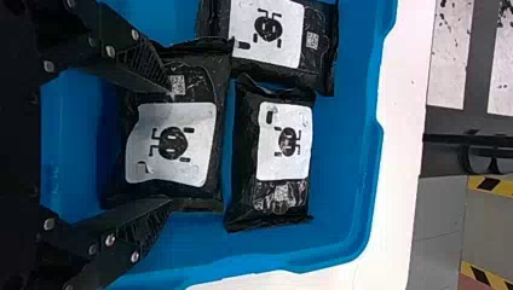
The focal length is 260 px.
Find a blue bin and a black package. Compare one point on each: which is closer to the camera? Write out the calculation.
Blue bin: at (199, 255), depth ≈ 18.1 cm
Black package: at (272, 129), depth ≈ 21.2 cm
Depths: 18.1 < 21.2
Closer to the camera: blue bin
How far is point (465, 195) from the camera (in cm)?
183.8
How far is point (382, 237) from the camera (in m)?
0.350
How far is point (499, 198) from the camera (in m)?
1.689
